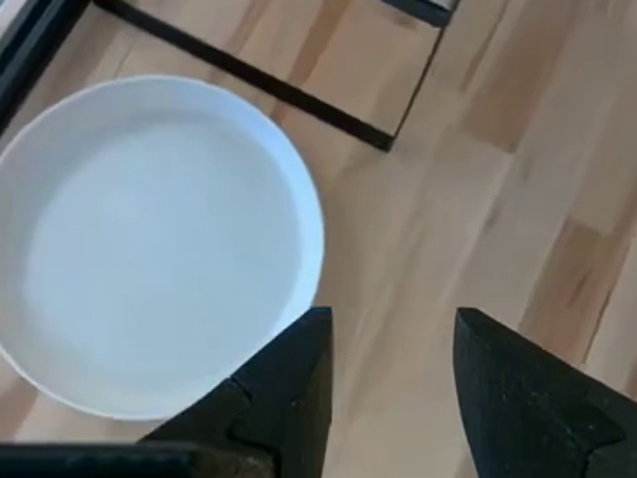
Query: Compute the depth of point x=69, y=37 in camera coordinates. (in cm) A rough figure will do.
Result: 35 cm
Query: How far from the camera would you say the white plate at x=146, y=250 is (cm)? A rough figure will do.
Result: 33 cm
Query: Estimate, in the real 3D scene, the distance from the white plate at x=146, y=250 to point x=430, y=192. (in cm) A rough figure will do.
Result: 17 cm
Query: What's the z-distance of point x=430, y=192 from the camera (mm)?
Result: 341 mm
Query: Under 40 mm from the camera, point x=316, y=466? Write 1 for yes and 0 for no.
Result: 0
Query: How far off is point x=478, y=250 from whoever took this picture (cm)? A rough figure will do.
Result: 34 cm
